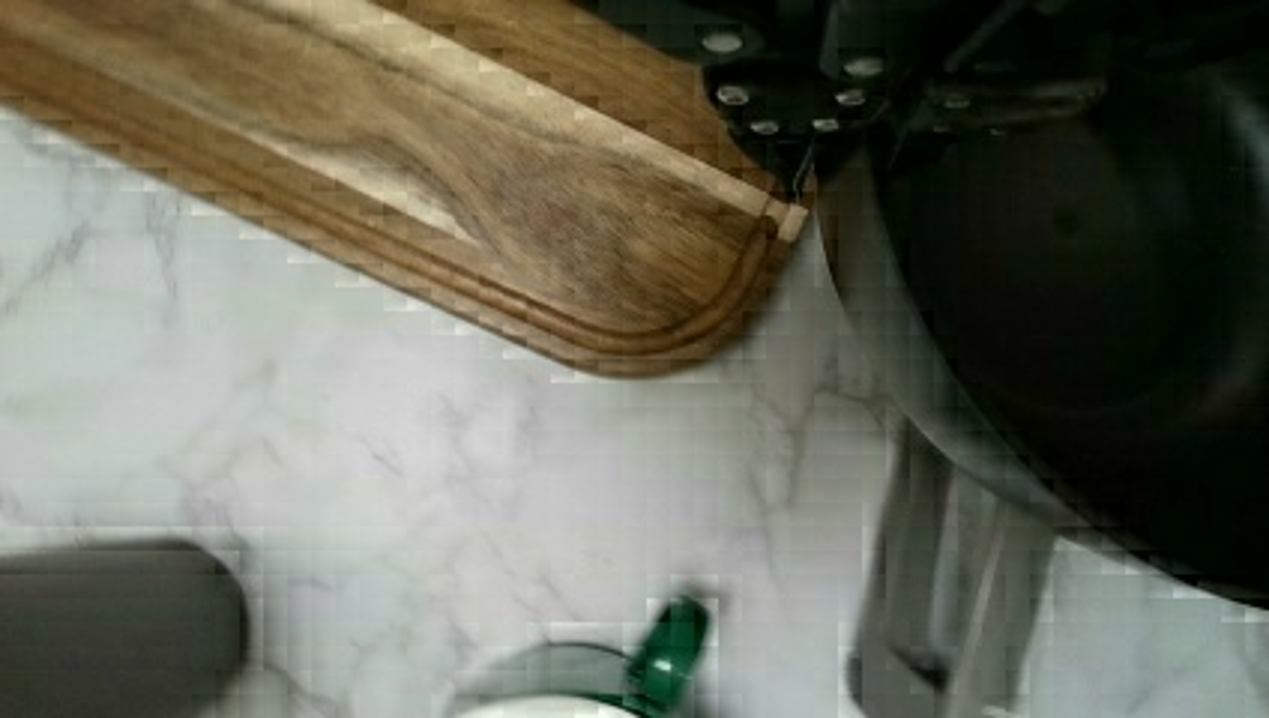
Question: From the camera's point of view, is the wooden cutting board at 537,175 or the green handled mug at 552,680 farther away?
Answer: The wooden cutting board, I'd say.

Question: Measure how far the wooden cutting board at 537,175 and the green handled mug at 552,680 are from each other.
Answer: approx 17.2 centimeters

